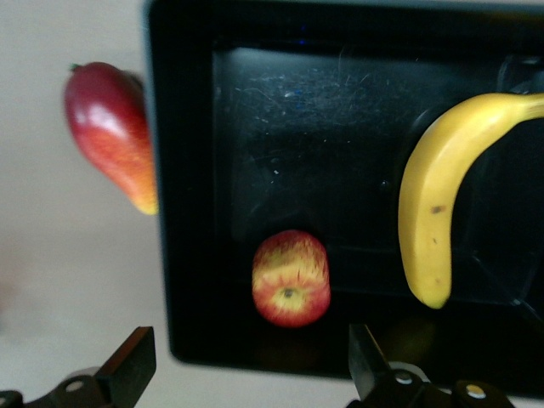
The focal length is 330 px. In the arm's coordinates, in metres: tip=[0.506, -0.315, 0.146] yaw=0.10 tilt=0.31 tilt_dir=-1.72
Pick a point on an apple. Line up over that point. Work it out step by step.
Apple: at (291, 277)
Going straight down, the gripper lands at: (275, 214)
Error right in the image ≈ 0.017 m
Error up in the image ≈ -0.025 m
Image right, in the arm's axes = (cos(yaw), sin(yaw)) = (cos(0.10), sin(0.10)) = (0.995, 0.100)
Image up, in the arm's axes = (-sin(yaw), cos(yaw)) = (-0.100, 0.995)
Move = error right * image right + error up * image up = 0.017 * (0.995, 0.100) + (-0.025) * (-0.100, 0.995) = (0.019, -0.023) m
Target = tip + move = (0.506, -0.315) + (0.019, -0.023) = (0.525, -0.338) m
Distance to move = sqrt(0.019^2 + (-0.023)^2) = 0.030 m
Already lined up (within 0.02 m)? 0.030 >= 0.02, so no
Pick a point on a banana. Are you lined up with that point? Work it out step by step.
Banana: at (438, 195)
Going straight down, the gripper lands at: (275, 214)
Error right in the image ≈ 0.126 m
Error up in the image ≈ 0.033 m
Image right, in the arm's axes = (cos(yaw), sin(yaw)) = (cos(0.10), sin(0.10)) = (0.995, 0.100)
Image up, in the arm's axes = (-sin(yaw), cos(yaw)) = (-0.100, 0.995)
Move = error right * image right + error up * image up = 0.126 * (0.995, 0.100) + 0.033 * (-0.100, 0.995) = (0.122, 0.045) m
Target = tip + move = (0.506, -0.315) + (0.122, 0.045) = (0.628, -0.270) m
Distance to move = sqrt(0.122^2 + 0.045^2) = 0.130 m
Lined up (within 0.02 m)? 0.130 >= 0.02, so no
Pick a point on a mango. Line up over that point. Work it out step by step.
Mango: at (110, 135)
Going straight down, the gripper lands at: (275, 214)
Error right in the image ≈ -0.112 m
Error up in the image ≈ 0.082 m
Image right, in the arm's axes = (cos(yaw), sin(yaw)) = (cos(0.10), sin(0.10)) = (0.995, 0.100)
Image up, in the arm's axes = (-sin(yaw), cos(yaw)) = (-0.100, 0.995)
Move = error right * image right + error up * image up = -0.112 * (0.995, 0.100) + 0.082 * (-0.100, 0.995) = (-0.120, 0.070) m
Target = tip + move = (0.506, -0.315) + (-0.120, 0.070) = (0.386, -0.245) m
Distance to move = sqrt((-0.120)^2 + 0.070^2) = 0.139 m
Already lined up (within 0.02 m)? 0.139 >= 0.02, so no
